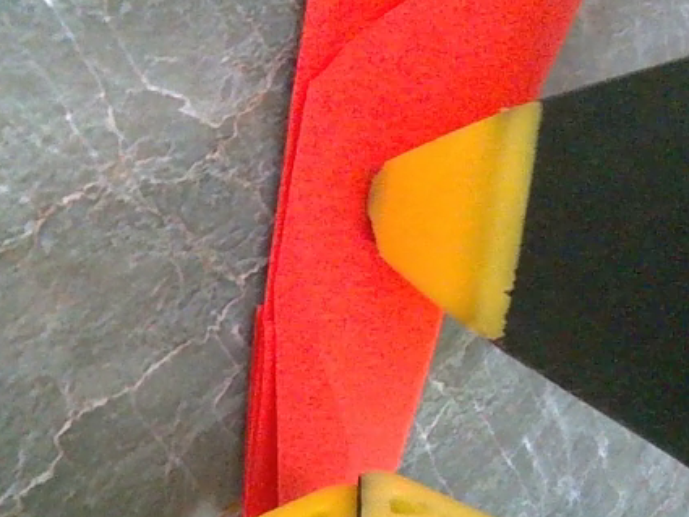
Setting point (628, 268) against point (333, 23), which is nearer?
point (628, 268)

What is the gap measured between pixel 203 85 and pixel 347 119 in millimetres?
27

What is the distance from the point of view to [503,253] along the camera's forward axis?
9.0cm

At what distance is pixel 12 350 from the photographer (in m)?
0.084

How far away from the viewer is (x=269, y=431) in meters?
0.106

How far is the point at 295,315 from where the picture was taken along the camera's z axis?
0.110 m

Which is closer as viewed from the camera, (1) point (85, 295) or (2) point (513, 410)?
(1) point (85, 295)

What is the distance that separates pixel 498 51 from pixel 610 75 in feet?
0.189

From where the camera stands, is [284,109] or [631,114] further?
[284,109]

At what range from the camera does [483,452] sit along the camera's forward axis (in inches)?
5.61

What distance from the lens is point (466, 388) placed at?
0.139 metres

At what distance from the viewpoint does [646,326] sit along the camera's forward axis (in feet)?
0.271

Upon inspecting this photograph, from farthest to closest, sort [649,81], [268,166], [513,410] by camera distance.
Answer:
[513,410], [268,166], [649,81]

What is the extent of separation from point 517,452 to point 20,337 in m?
0.113

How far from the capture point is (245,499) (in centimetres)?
10.3

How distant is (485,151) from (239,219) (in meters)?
0.041

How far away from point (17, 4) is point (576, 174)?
0.077 meters

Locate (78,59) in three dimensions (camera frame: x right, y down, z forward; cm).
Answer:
(-3.7, -2.7, 8.9)

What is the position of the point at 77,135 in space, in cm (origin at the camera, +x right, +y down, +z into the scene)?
(-3.7, -1.7, 8.9)

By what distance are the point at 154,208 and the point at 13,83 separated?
0.080 ft

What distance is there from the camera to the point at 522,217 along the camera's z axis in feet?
0.293

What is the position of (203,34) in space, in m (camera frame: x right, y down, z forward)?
(-0.022, -0.035, 0.101)

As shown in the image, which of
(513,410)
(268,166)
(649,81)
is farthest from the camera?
(513,410)
